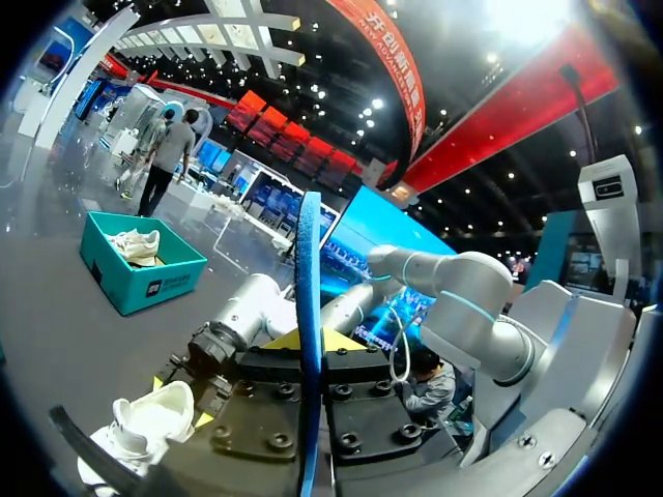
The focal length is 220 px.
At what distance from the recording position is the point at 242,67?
13.629 ft

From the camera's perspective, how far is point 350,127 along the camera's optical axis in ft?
18.99

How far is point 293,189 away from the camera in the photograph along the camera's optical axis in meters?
6.69

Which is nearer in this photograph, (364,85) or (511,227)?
(364,85)

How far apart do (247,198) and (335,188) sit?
2.80 m

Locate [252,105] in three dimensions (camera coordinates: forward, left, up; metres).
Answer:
(6.007, 2.424, 4.833)

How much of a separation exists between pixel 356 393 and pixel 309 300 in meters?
0.04

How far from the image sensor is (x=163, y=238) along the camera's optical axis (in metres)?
0.70

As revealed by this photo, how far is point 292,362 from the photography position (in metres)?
0.08

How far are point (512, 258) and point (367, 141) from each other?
627.5cm

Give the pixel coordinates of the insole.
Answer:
[309,268]

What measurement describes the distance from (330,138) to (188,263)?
698.9cm

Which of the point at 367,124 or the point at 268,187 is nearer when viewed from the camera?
the point at 367,124

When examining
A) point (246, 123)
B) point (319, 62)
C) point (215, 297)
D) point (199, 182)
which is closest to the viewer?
point (215, 297)

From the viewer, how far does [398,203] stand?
6.65 metres

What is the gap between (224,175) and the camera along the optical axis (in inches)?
240.97

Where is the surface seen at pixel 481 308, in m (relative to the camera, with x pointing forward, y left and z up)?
(0.268, -0.245, -0.094)

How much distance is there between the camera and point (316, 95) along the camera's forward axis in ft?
16.63
